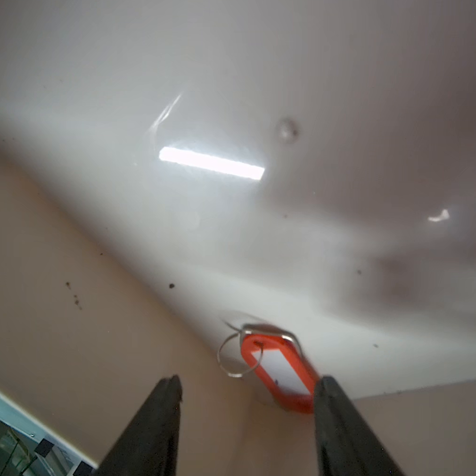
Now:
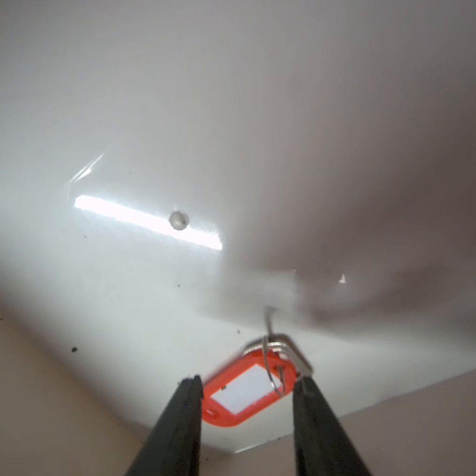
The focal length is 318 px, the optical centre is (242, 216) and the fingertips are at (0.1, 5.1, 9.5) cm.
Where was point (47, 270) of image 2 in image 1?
[138, 204]
